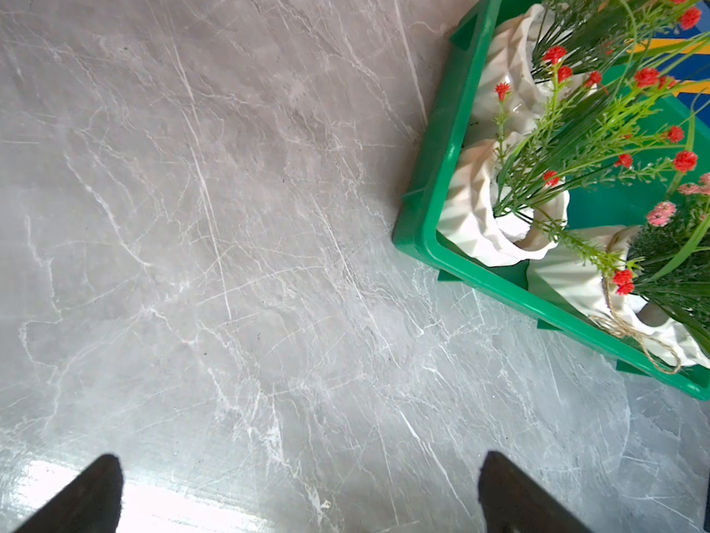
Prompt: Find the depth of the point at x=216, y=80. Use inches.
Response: 10.2 in

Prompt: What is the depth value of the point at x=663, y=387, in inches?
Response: 19.4 in

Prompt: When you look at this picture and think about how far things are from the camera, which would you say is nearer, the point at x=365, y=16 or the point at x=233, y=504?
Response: the point at x=233, y=504

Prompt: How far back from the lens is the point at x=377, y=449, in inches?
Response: 12.3 in

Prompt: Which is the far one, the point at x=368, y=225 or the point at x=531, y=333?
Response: the point at x=531, y=333

